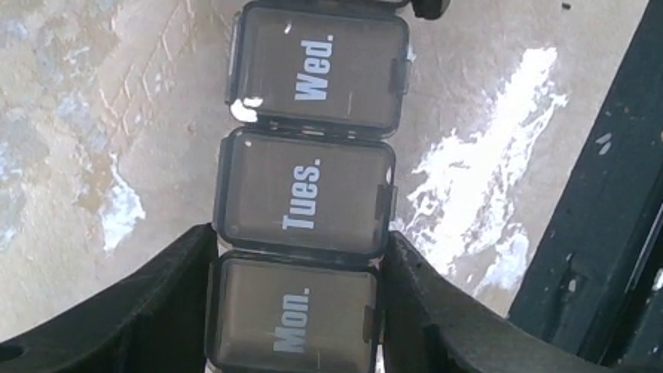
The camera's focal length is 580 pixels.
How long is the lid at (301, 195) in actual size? 4.0 cm
